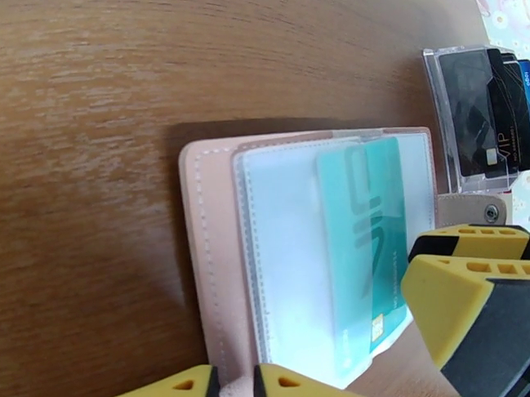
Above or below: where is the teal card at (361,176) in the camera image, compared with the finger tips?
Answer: In the camera image, the teal card at (361,176) is above the finger tips.
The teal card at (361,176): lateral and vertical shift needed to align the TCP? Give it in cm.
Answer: 4.0 centimeters right and 3.9 centimeters up in the gripper frame.
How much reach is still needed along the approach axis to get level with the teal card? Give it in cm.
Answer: 4.9 centimeters forward.
